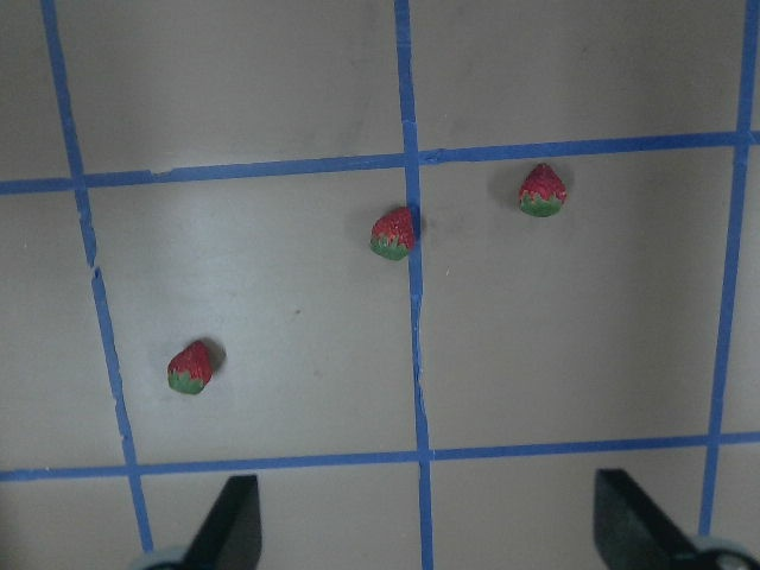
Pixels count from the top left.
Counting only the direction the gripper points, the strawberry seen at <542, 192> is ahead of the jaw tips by 225 mm.
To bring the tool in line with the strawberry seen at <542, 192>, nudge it right.
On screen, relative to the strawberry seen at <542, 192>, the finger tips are lower.
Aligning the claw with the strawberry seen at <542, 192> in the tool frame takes 94 mm right and 98 mm up.
